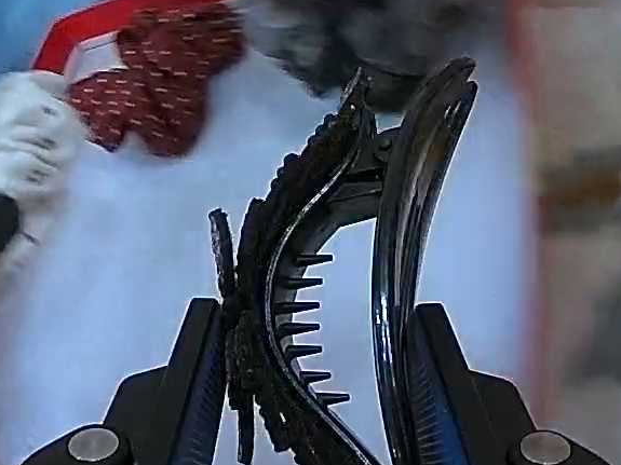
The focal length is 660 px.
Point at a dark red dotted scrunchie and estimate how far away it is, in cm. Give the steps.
Pixel: (170, 52)
Endpoints: (104, 146), (228, 8)
Apparent size = √((228 − 104)² + (146 − 8)²) = 186 px
Real size ≈ 8.8 cm
Distance = focal length × real size / apparent size = 660 × 8.8 / 186 = 31.2 cm
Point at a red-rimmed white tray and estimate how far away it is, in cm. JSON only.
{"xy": [13, 373], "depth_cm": 27.2}
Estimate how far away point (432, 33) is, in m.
0.238
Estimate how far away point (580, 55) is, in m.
0.245
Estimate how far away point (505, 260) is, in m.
0.210
